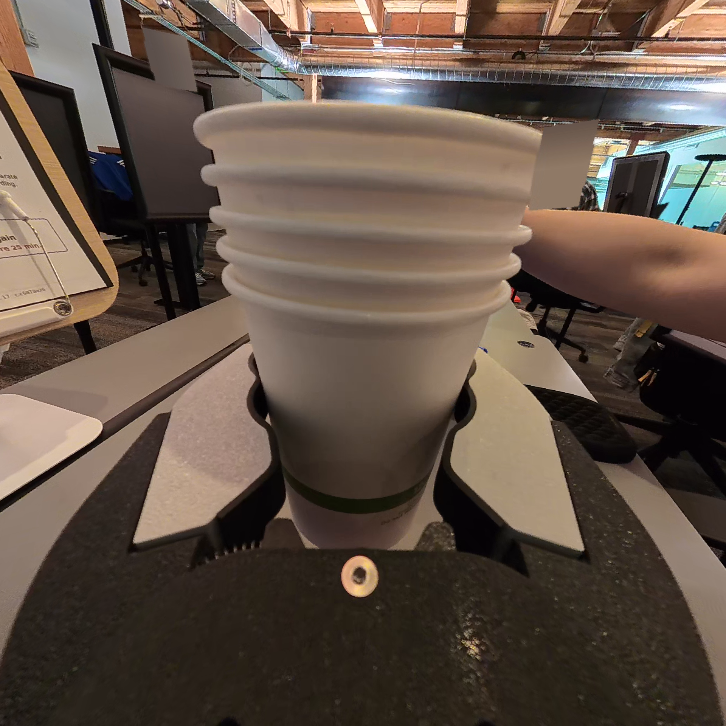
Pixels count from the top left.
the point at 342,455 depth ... 9.2 centimetres
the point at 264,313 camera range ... 7.3 centimetres
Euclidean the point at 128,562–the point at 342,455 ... 5.3 centimetres
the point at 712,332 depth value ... 29.2 centimetres
